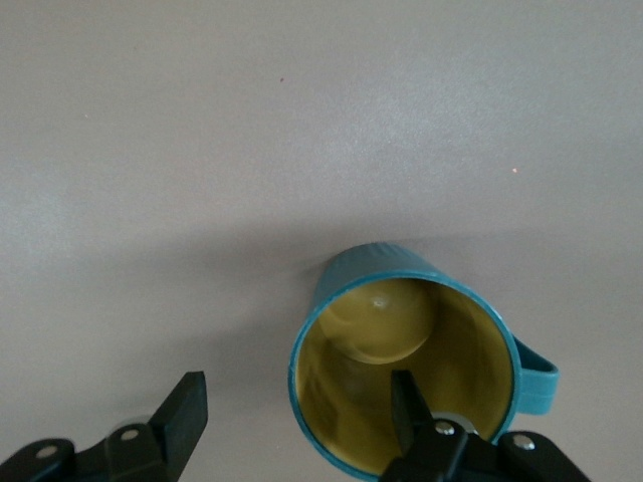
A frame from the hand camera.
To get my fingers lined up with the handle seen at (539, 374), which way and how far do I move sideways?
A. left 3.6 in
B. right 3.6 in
B
